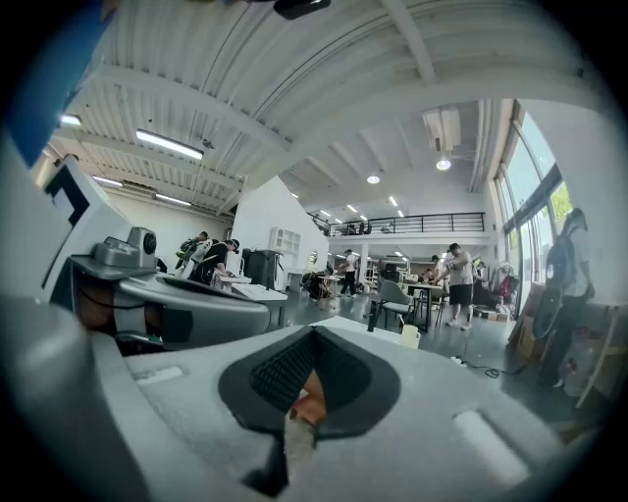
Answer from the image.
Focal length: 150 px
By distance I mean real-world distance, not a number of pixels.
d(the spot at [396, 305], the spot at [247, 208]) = 3.33 m
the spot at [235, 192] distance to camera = 3.47 m
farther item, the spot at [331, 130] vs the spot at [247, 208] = the spot at [247, 208]
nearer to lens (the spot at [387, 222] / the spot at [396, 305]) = the spot at [396, 305]
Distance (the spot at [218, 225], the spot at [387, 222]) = 7.31 m
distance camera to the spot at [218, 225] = 4.87 m
